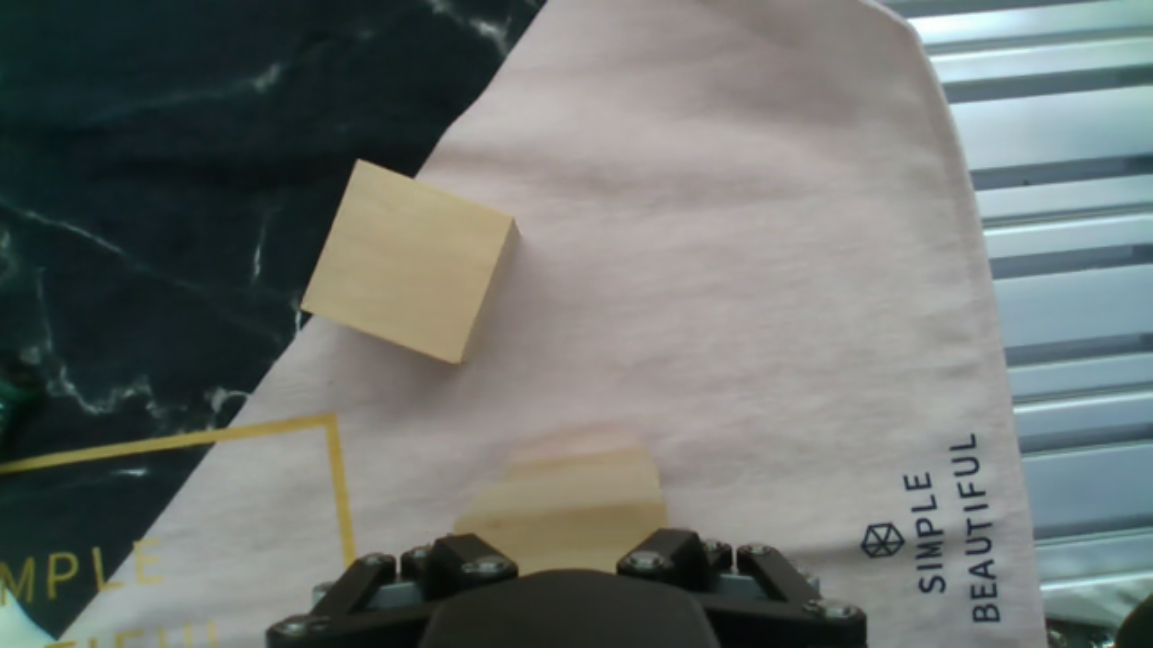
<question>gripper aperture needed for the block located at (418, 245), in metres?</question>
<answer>Somewhere near 0.062 m.</answer>
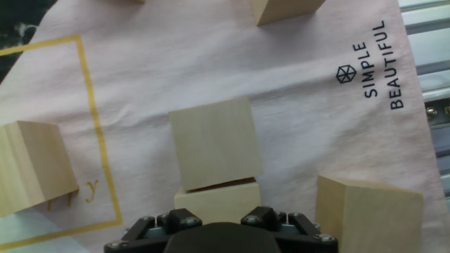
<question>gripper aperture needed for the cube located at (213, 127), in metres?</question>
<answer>Somewhere near 0.058 m.</answer>
